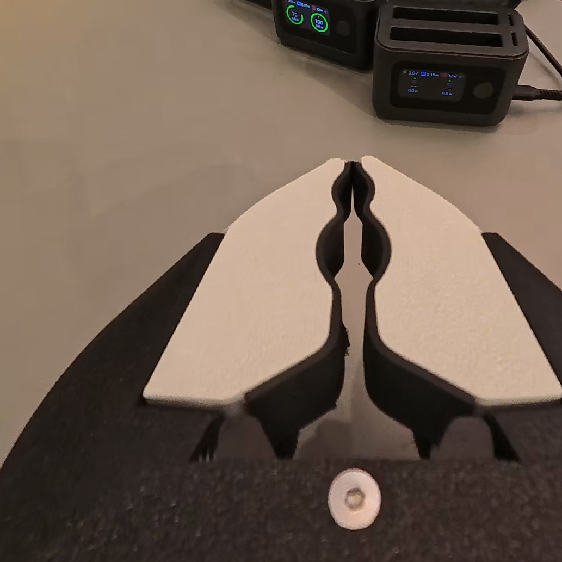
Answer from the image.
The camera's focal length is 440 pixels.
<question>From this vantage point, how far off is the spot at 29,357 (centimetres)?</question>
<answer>20.0 centimeters</answer>
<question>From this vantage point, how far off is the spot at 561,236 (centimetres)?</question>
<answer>18.5 centimeters</answer>
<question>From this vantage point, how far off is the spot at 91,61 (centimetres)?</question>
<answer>29.0 centimeters</answer>
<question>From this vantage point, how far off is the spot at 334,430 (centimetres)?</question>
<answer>16.9 centimeters</answer>
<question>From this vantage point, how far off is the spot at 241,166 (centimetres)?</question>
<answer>23.1 centimeters</answer>
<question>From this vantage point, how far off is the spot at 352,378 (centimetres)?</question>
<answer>17.5 centimeters</answer>
